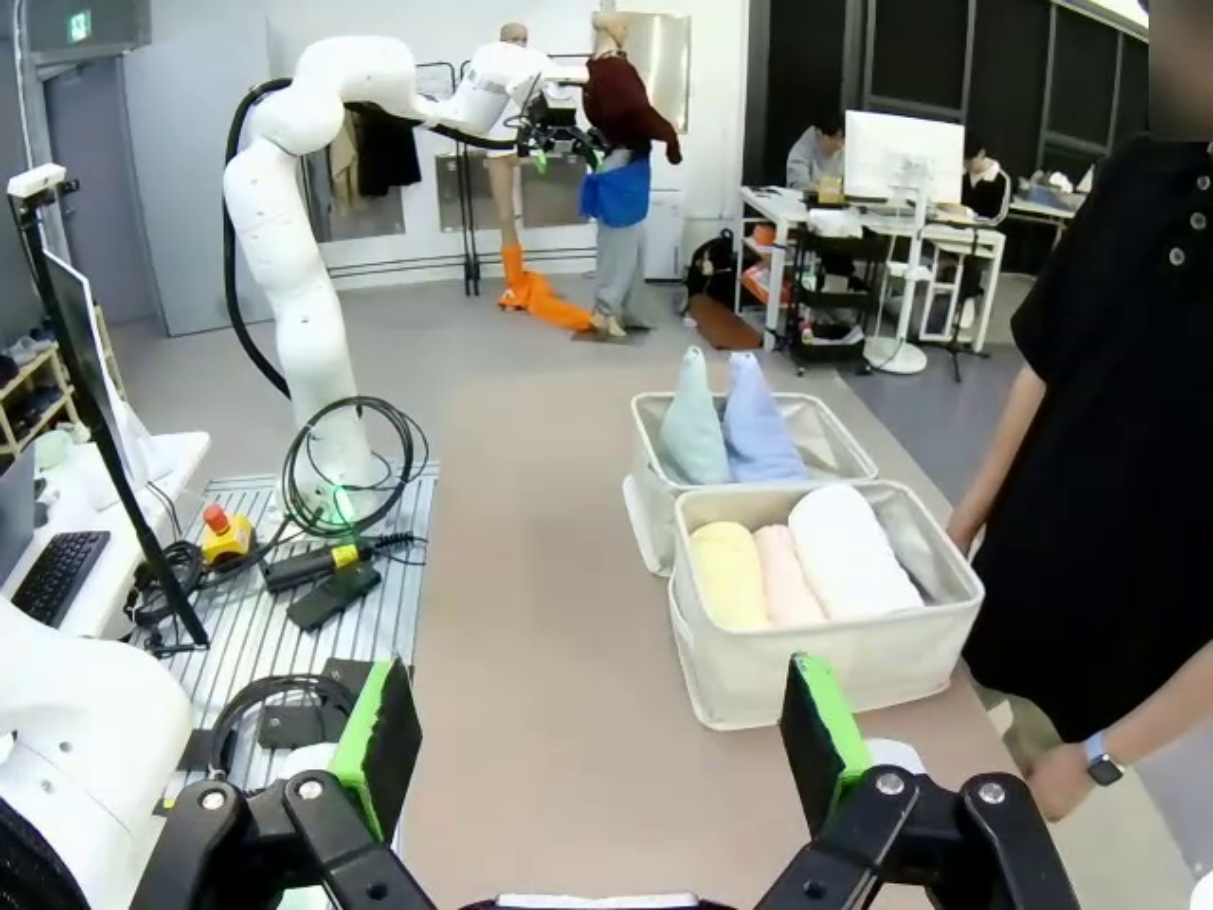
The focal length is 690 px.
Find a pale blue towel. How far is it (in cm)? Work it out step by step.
Position in the image: (692, 440)
Edges: (662, 424), (716, 414)
Apparent span = √((716 − 662)² + (424 − 414)²) = 55 px
True span ≈ 7.4 cm
Distance from the camera = focal length × true span / apparent span = 690 × 7.4 / 55 = 92.8 cm
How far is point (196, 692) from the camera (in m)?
0.81
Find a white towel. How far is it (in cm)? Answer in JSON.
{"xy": [857, 577], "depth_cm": 62.9}
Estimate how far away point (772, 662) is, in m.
0.58
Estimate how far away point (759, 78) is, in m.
3.98
